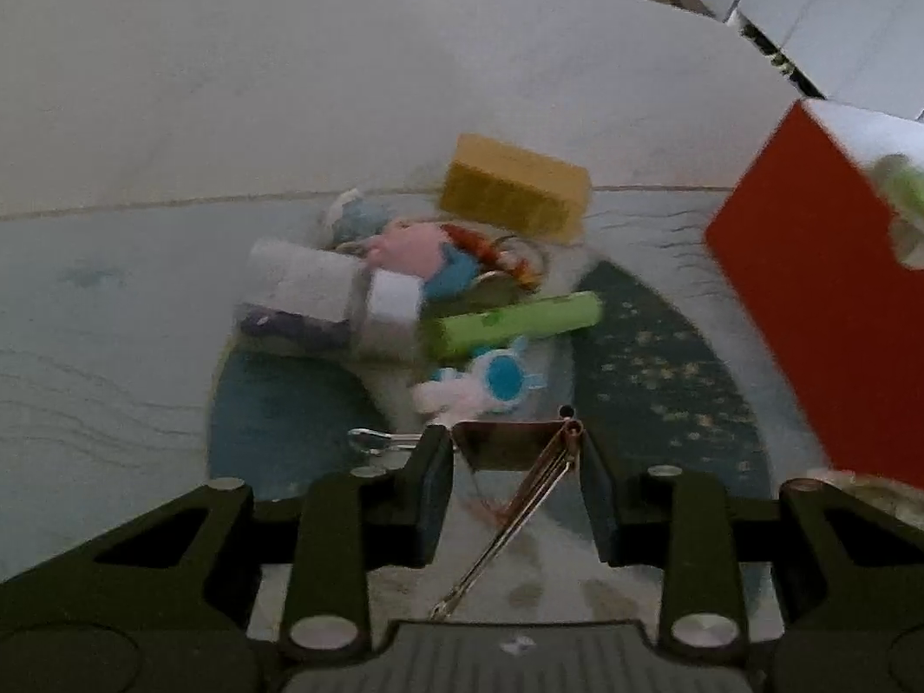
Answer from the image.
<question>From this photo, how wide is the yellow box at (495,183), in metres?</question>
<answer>0.04 metres wide.</answer>
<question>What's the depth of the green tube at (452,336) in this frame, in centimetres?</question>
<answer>Somewhere near 27 centimetres.</answer>
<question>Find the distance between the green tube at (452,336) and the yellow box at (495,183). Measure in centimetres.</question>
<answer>It comes to 10 centimetres.</answer>
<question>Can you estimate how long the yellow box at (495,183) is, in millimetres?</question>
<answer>74 millimetres, roughly.</answer>
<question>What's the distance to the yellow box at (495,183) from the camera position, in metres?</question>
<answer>I'd estimate 0.33 metres.</answer>
